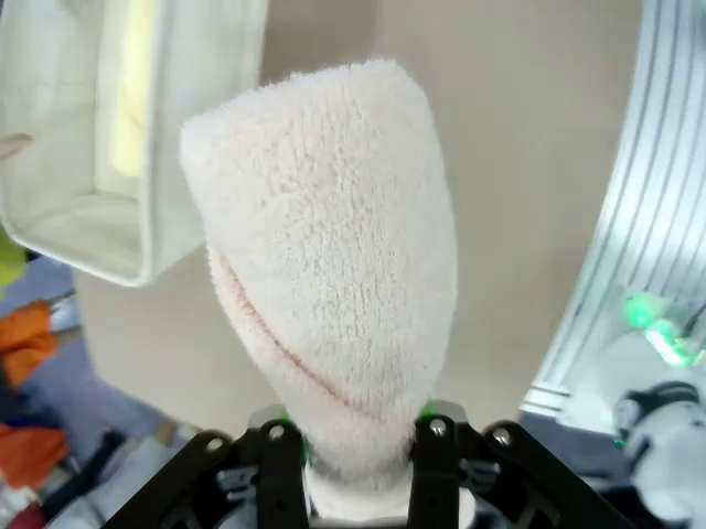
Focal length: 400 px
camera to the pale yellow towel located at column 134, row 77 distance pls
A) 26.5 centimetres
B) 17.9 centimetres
A)
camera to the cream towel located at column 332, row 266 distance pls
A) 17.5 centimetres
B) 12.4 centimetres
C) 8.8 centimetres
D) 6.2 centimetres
C)
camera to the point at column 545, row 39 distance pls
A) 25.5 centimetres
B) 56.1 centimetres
A)
